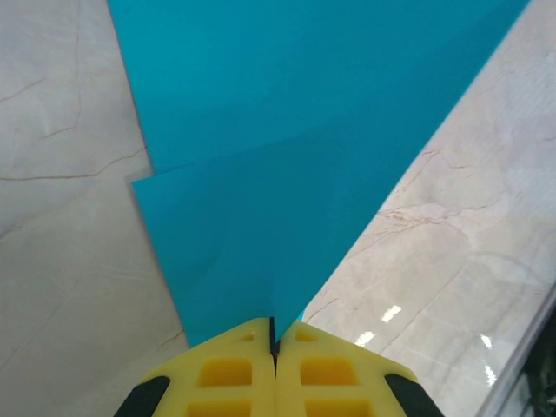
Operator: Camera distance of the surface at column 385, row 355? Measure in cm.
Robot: ~15.3 cm
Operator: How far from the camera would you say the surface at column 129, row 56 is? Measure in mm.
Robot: ~88 mm
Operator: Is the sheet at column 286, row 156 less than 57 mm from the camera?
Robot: no
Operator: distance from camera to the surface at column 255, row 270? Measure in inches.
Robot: ~4.2 in
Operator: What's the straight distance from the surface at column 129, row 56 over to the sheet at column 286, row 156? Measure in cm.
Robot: ~5.3 cm
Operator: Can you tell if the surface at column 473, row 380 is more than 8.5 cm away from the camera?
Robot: yes
